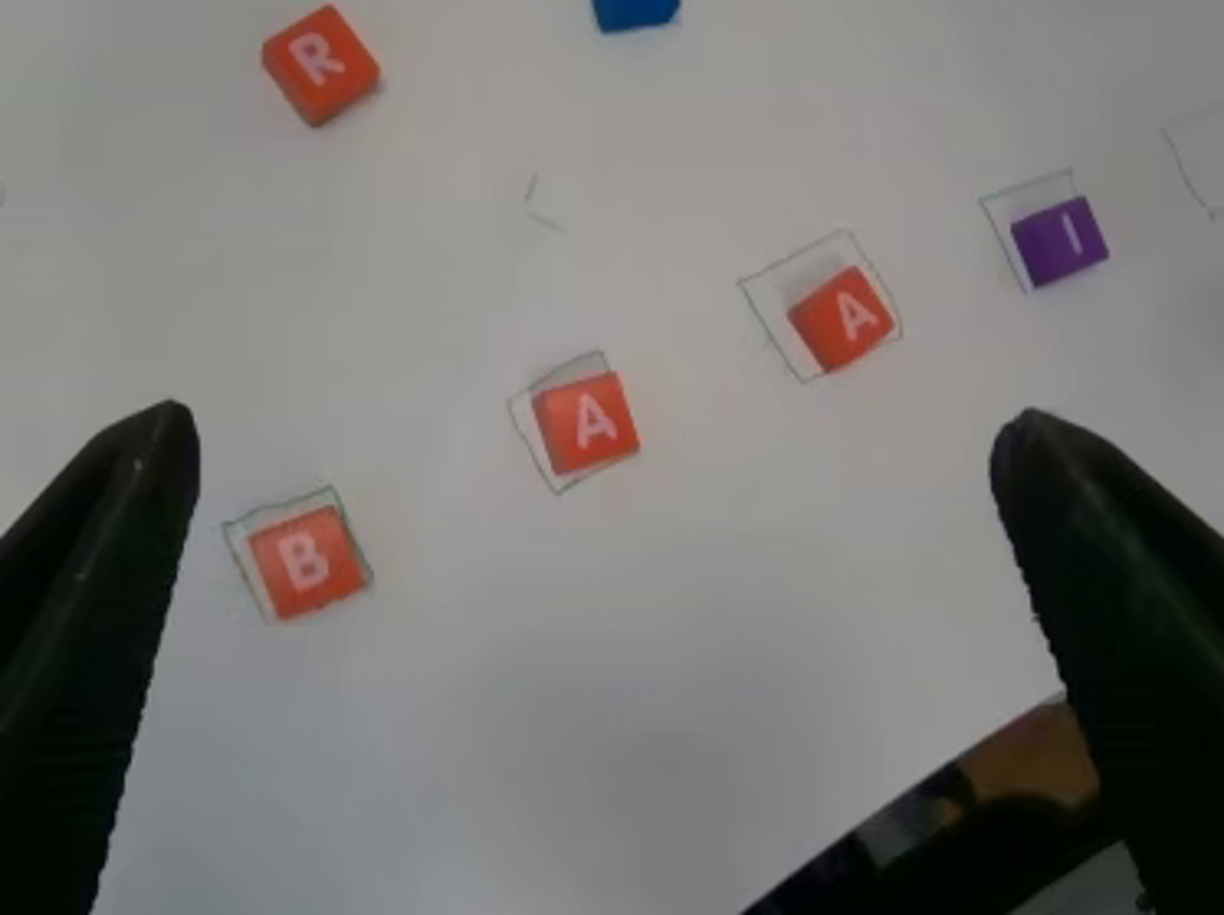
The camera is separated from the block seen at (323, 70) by 36.6 cm.
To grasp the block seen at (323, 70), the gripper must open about 3.3 cm.
